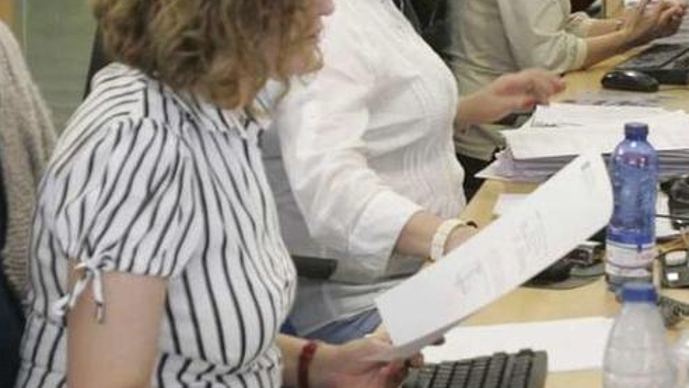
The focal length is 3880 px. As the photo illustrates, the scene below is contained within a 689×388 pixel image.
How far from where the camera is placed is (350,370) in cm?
427

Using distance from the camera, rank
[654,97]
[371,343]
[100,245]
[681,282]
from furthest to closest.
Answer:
[654,97]
[681,282]
[371,343]
[100,245]

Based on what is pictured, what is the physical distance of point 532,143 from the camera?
21.5 ft

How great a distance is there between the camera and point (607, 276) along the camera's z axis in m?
5.19

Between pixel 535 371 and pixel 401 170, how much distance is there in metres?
1.65

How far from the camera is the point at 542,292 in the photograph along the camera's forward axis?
5164 mm

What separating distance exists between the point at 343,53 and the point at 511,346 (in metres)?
1.06

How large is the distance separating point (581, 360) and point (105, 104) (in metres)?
0.83

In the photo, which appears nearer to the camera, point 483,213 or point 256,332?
point 256,332

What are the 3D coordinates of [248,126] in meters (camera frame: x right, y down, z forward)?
(-0.10, -0.07, 4.15)

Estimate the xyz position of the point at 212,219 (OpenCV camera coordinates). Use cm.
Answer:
(-13, 3, 391)

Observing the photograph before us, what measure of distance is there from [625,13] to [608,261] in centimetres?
386

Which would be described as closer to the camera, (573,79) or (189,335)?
(189,335)

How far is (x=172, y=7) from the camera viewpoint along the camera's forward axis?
152 inches

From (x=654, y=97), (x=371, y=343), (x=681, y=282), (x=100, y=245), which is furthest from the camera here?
(x=654, y=97)

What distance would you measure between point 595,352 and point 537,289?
2.02ft

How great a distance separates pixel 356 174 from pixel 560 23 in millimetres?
2996

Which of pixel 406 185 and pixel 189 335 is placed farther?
pixel 406 185

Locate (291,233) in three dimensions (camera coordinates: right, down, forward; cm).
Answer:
(-8, 6, 582)

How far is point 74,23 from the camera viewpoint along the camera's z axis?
9.70m

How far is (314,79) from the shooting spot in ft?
18.0

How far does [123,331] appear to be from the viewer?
3673 mm

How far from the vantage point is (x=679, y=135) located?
21.8ft
